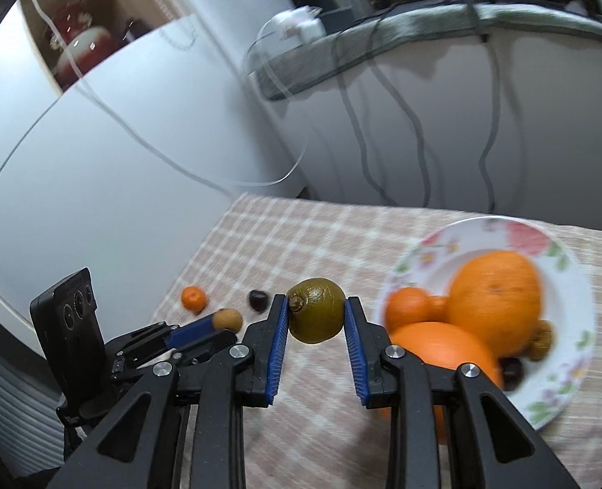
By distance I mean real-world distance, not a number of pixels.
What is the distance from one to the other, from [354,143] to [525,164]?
322 millimetres

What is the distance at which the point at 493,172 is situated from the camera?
32.2 cm

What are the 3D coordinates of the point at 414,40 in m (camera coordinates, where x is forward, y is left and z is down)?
(0.222, -0.142, -0.261)

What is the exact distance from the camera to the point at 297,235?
33.1 centimetres

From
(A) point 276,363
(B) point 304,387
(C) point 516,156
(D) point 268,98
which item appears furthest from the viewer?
(D) point 268,98

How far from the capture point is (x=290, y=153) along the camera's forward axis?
22.87 inches

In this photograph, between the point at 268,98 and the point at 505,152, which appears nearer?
the point at 505,152

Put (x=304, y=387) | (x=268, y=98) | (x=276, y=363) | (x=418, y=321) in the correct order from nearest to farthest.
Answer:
(x=276, y=363)
(x=418, y=321)
(x=304, y=387)
(x=268, y=98)

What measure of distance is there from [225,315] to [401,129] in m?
0.384

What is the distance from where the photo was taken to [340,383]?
0.618ft

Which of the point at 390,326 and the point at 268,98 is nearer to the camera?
the point at 390,326

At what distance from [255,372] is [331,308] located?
54 mm

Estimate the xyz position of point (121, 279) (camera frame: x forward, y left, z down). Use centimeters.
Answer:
(35.2, 30.8, 6.2)

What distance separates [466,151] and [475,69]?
0.147 metres

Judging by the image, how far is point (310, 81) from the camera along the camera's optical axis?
14.73 inches

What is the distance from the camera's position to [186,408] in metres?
0.065

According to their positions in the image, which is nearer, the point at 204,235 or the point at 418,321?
the point at 418,321

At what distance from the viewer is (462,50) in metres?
0.202

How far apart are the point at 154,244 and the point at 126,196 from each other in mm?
98

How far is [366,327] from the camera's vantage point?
93 millimetres

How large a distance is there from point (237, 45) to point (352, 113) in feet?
0.984

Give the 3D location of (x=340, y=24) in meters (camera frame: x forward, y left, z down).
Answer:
(0.292, -0.059, -0.357)

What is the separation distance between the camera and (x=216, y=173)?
0.461 m
